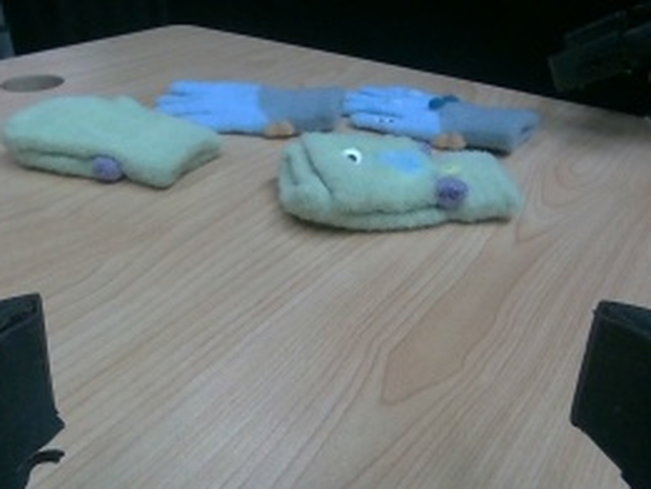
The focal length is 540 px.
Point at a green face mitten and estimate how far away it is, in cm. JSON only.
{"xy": [365, 180], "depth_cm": 25.0}
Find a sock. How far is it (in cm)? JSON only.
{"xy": [238, 106], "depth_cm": 36.8}
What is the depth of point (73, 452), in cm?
15.3
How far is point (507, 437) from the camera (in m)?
0.16
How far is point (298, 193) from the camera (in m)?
0.25
